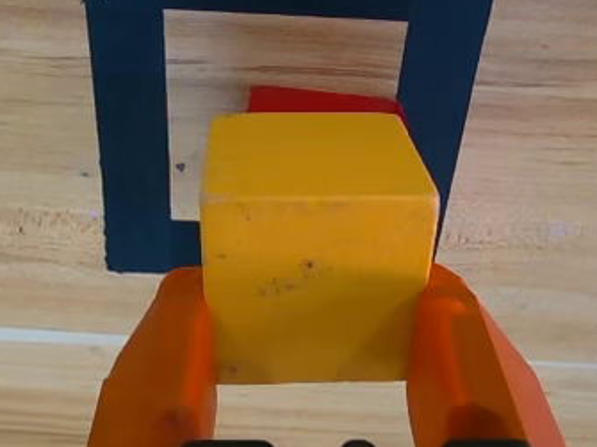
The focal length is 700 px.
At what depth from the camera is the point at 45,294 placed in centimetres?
22.4

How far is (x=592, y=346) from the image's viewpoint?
0.234 metres

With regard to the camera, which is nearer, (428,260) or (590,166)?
(428,260)

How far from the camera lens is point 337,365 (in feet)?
0.445

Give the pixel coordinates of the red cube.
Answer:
(325, 102)

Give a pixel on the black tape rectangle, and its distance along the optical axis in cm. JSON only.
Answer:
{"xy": [123, 95], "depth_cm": 18.9}

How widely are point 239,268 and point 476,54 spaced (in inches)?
3.82

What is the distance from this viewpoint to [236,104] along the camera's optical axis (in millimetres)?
191

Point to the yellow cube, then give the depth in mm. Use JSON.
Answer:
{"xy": [316, 255], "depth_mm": 123}

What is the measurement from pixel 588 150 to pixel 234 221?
0.401 ft

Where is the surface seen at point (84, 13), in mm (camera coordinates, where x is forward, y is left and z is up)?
(178, 55, 53)

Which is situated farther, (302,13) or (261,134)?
(302,13)

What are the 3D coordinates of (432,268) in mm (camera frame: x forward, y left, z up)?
(136, -26, -9)

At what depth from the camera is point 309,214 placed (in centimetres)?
11.9

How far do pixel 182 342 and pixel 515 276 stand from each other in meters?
0.137

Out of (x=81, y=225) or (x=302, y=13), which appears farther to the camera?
(x=81, y=225)

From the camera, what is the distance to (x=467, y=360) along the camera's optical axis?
0.359ft

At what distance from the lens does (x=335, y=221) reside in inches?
4.72

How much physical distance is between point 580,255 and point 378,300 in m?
0.113

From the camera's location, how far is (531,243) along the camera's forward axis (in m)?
0.213
